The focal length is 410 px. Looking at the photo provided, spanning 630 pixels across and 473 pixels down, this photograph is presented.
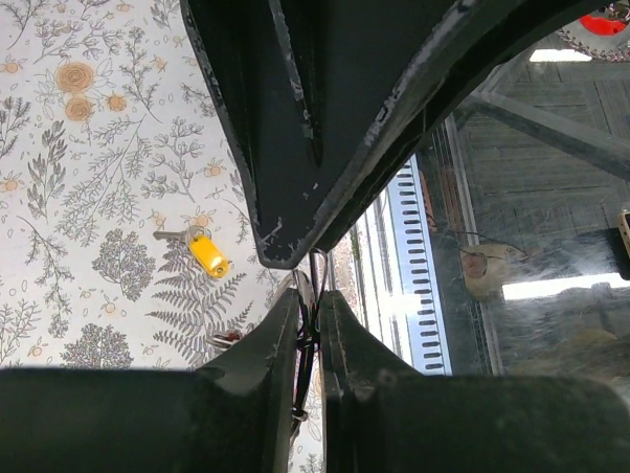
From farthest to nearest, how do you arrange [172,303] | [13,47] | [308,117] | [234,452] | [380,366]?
[13,47], [172,303], [308,117], [380,366], [234,452]

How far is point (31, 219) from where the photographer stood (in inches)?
15.86

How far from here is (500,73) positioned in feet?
1.737

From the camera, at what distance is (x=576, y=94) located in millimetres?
536

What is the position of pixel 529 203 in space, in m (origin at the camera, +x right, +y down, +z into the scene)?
(0.254, -0.039, 0.480)

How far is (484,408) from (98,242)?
0.438 m

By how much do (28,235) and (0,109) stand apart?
0.482 feet

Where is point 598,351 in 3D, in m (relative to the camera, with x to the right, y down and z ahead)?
(0.312, 0.126, 0.438)

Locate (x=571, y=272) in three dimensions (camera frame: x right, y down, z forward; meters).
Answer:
(0.296, 0.042, 0.461)

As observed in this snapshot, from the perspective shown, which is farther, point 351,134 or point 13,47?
point 13,47

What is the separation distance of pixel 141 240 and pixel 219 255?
0.263ft

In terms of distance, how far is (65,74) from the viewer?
0.451 metres

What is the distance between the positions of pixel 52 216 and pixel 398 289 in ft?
1.181

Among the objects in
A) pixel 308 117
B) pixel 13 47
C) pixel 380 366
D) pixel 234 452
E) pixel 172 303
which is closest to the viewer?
pixel 234 452

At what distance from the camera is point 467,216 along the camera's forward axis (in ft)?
1.523

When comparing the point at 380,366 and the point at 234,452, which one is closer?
the point at 234,452

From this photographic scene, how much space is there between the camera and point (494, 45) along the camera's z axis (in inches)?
3.67

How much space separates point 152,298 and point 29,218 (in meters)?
0.148

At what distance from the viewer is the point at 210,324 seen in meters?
0.395

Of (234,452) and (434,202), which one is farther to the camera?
(434,202)

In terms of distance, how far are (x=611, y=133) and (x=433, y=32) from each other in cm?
58.7

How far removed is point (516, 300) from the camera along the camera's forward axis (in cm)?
44.3

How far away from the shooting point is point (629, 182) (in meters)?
0.507
